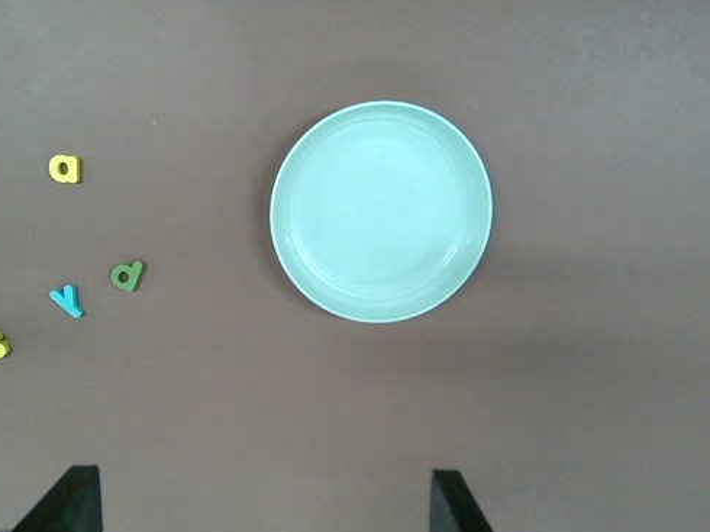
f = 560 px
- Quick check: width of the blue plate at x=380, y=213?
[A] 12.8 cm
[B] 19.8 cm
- [B] 19.8 cm
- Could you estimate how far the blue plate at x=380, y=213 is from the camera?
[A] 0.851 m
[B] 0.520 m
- [B] 0.520 m
